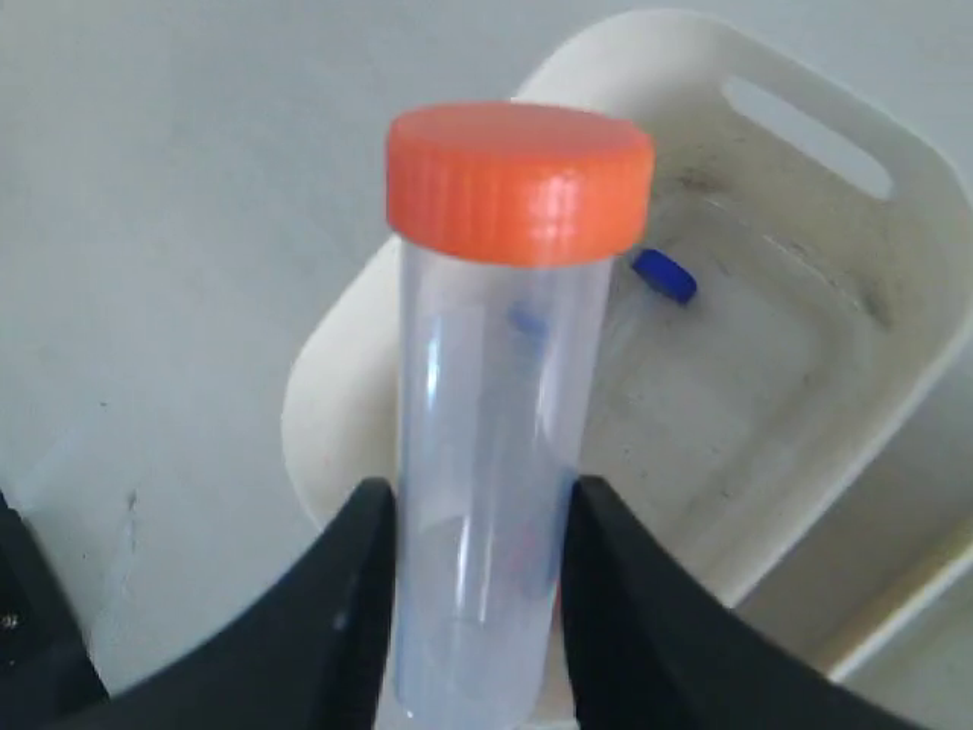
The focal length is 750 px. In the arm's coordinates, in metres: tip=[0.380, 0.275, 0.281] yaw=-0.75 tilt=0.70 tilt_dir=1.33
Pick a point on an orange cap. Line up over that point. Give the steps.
Orange cap: at (517, 183)
Where the gripper would land: (685, 526)
Error right in the picture ≈ 0.022 m (measured parallel to the ground, though from here the point appears left of the landing spot)
Error up in the picture ≈ 0.037 m
Picture right, in the arm's axes = (cos(yaw), sin(yaw)) = (cos(-0.75), sin(-0.75)) = (0.732, -0.682)
Picture up, in the arm's axes = (-sin(yaw), cos(yaw)) = (0.682, 0.732)
Move = error right × picture right + error up × picture up = 0.022 × (0.732, -0.682) + 0.037 × (0.682, 0.732) = (0.041, 0.012) m
Target = tip + move = (0.380, 0.275) + (0.041, 0.012) = (0.421, 0.287) m
Distance to move = √(0.041² + 0.012²) = 0.043 m
Already lined up (within 0.02 m)? 0.043 ≥ 0.02, so no
